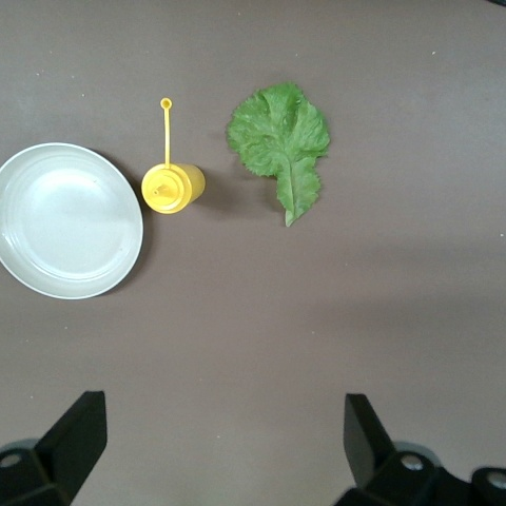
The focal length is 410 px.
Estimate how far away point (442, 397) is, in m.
0.589
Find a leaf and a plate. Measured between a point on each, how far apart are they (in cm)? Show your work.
Leaf: pixel (277, 132), depth ≈ 49.7 cm
Plate: pixel (64, 220), depth ≈ 52.8 cm
Difference across the image ≈ 29.4 cm
Depth difference = 52.8 − 49.7 = 3.1 cm
Straight-line distance = √(difference across the image² + depth difference²) = √(29.4² + 3.1²) = 29.6 cm
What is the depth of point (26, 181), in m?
0.512
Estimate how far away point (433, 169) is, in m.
0.520
